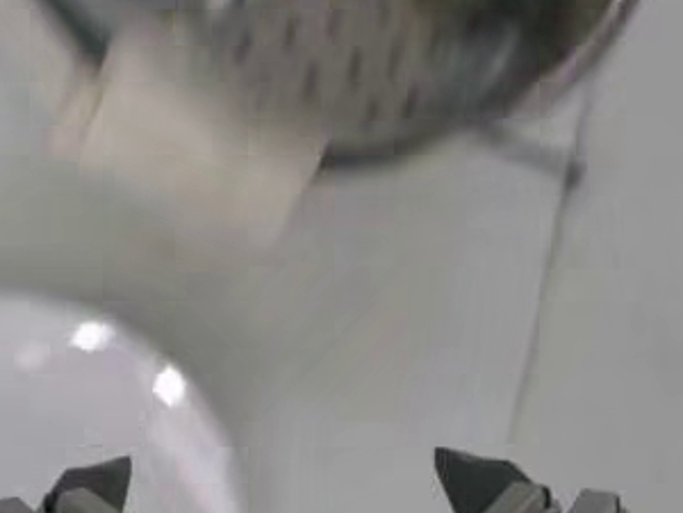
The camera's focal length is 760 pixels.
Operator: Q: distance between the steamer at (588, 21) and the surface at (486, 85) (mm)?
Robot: 50 millimetres
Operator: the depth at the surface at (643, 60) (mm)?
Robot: 619 millimetres
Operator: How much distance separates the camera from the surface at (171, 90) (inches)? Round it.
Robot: 10 inches
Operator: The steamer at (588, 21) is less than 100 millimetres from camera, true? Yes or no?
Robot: no
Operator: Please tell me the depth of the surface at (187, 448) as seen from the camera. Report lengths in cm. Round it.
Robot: 42 centimetres
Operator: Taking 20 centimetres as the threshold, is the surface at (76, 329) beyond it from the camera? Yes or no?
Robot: yes
